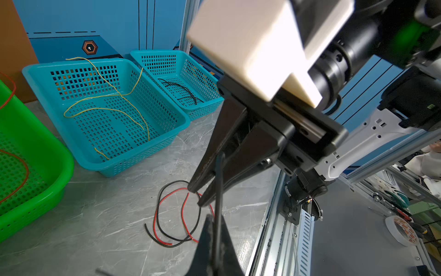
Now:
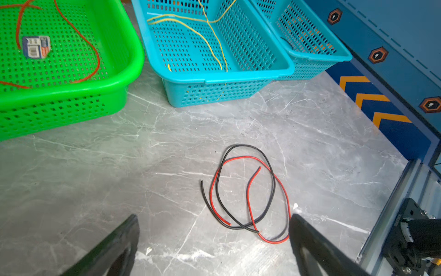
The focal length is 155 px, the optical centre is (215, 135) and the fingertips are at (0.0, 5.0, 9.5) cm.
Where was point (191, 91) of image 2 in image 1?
[122, 164]
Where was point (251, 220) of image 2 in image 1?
[188, 233]
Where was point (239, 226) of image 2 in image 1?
[180, 242]
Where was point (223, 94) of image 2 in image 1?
[148, 154]
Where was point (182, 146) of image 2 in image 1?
[124, 205]
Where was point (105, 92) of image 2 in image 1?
[49, 199]
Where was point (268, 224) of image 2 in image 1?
[200, 230]
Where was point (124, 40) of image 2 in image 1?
[51, 150]
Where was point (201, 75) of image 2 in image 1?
[126, 153]
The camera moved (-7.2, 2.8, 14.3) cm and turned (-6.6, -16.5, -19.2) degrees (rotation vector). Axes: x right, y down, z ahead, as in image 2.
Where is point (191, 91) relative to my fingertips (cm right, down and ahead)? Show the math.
Same point in image 1: (122, 164)
Lens distortion: small, but non-square pixels can throw off triangulation
Depth by eye ≈ 24.6 cm
Right of the camera ≈ -3.8 cm
Down from the camera ≈ -6.6 cm
Offset = (right, down, depth) - fingertips = (-3.8, -6.6, 24.6) - (0.0, 5.0, 9.5) = (-3.8, -11.6, 15.1) cm
Would the fingertips close on that exact spot? no
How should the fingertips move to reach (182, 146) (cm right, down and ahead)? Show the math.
Same point in image 1: (124, 205)
Lens distortion: small, but non-square pixels can throw off triangulation
Depth by eye ≈ 26.5 cm
Right of the camera = (x - centre x) * depth / focal length = (182 - 215) * 26.5 / 155 = -5.6 cm
Down from the camera = (y - centre y) * depth / focal length = (146 - 135) * 26.5 / 155 = 1.9 cm
Offset = (right, down, depth) - fingertips = (-5.6, 1.9, 26.5) - (0.0, 5.0, 9.5) = (-5.6, -3.1, 17.0) cm
Would the fingertips close on that exact spot? no
